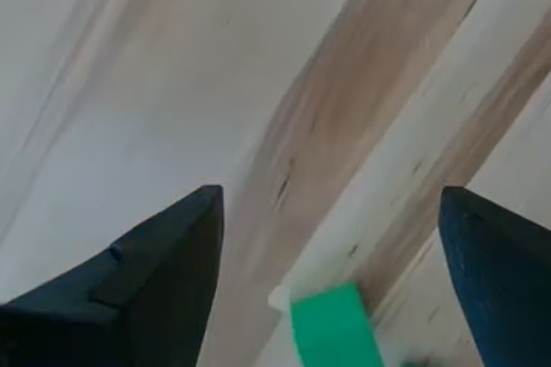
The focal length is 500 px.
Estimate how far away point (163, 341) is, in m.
0.071
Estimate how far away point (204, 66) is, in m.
0.199
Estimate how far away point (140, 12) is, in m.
0.194
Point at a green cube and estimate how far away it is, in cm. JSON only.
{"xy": [335, 335], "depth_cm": 19.5}
